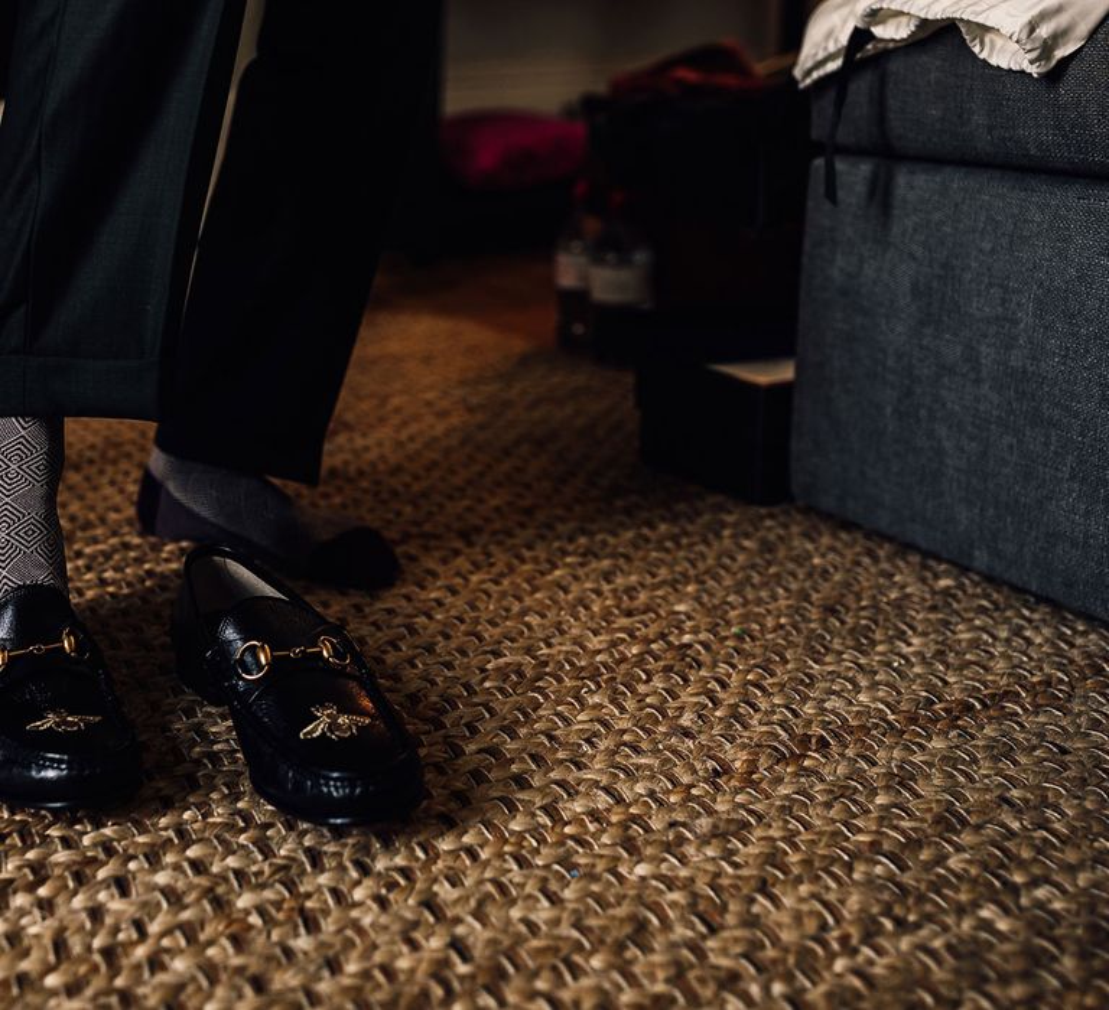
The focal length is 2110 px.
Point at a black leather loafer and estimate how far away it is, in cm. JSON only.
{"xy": [292, 693], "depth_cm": 139.4}
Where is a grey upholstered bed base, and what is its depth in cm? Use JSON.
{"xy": [962, 367], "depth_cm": 169.2}
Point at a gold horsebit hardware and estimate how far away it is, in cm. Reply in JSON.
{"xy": [298, 652], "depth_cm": 142.3}
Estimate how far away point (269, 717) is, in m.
1.381
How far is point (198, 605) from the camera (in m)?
1.514
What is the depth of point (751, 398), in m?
1.890
